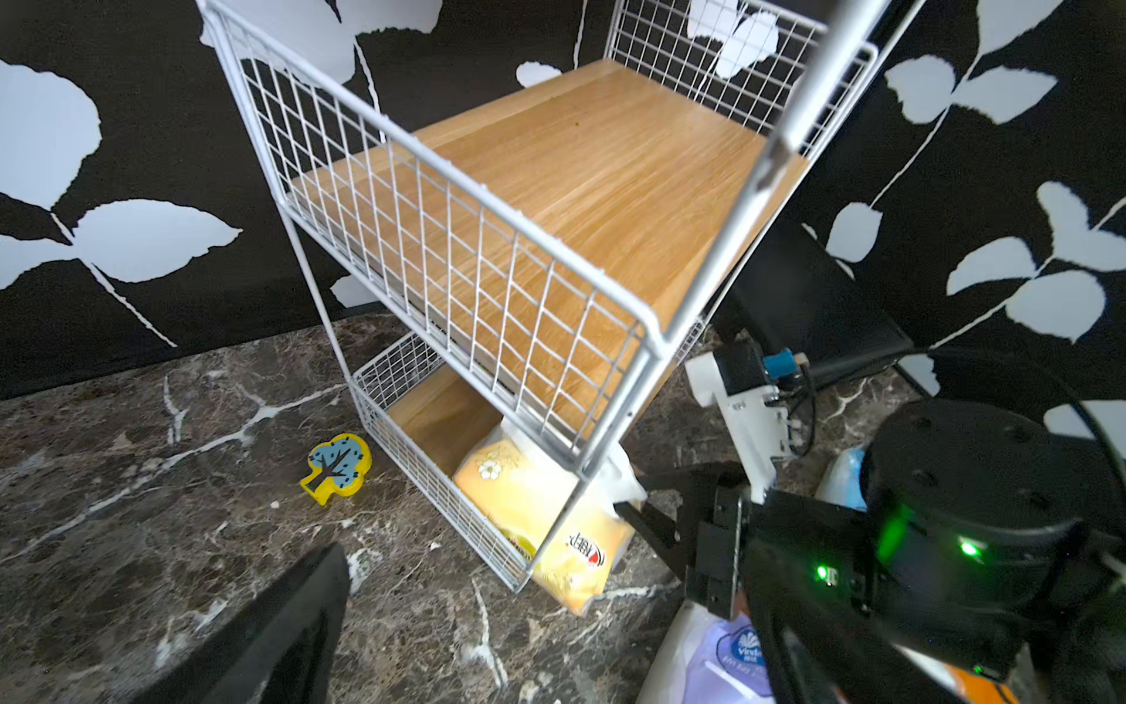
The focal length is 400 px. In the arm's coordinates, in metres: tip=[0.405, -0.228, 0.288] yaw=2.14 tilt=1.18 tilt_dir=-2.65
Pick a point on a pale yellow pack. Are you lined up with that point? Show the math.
Pale yellow pack: at (585, 543)
Spot straight below the gripper: (487, 657)
Offset right in the picture: about 0.059 m
Offset up in the picture: about 0.056 m
Picture right, in the arm's axes = (cos(yaw), sin(yaw)) = (cos(2.14), sin(2.14)) = (-0.539, 0.842)
Picture up, in the arm's axes = (-sin(yaw), cos(yaw)) = (-0.842, -0.539)
Move = offset right * picture right + offset up * picture up = 0.059 * (-0.539, 0.842) + 0.056 * (-0.842, -0.539) = (-0.079, 0.019) m
Goal = tip + move = (0.405, -0.228) + (-0.079, 0.019) = (0.326, -0.209) m
Distance to move = sqrt((-0.079)^2 + 0.019^2) = 0.081 m
Lined up (within 0.02 m)? 0.081 >= 0.02, so no
